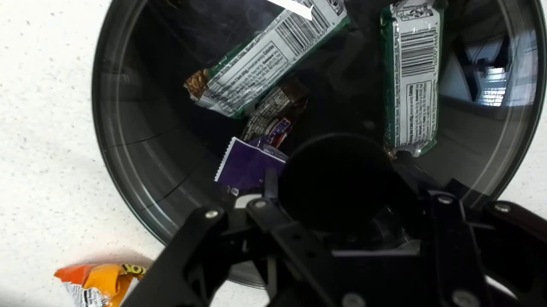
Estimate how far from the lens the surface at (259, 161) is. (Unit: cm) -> 24.1 cm.
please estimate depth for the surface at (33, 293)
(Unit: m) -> 0.351 m.
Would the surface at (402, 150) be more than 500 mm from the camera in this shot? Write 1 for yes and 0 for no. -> 0
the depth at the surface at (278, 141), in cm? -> 26.4 cm.
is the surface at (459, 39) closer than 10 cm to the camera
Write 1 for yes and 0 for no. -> 0
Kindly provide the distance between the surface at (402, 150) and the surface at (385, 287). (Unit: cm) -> 22.4 cm.
